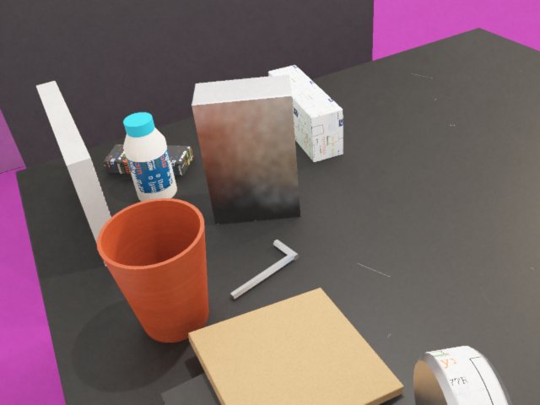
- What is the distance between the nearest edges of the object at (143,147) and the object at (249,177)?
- 5.3 centimeters
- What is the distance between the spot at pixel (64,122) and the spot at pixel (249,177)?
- 18.6 centimeters
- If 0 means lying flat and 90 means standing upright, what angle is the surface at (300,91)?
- 0 deg
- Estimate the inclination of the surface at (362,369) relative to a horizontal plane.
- 8 deg
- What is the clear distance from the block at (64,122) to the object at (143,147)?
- 3.9 centimeters
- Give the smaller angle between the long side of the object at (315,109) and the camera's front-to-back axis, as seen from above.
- 16 deg
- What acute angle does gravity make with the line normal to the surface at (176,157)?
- 0 deg
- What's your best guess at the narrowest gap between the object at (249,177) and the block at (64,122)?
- 9.7 centimeters
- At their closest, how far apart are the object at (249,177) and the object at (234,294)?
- 3.7 centimeters
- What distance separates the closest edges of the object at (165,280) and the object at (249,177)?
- 8.2 centimeters
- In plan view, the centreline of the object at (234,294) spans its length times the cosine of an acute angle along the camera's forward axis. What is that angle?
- 54 deg
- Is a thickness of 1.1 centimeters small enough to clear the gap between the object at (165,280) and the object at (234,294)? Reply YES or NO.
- YES
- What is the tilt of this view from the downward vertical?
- 52 deg
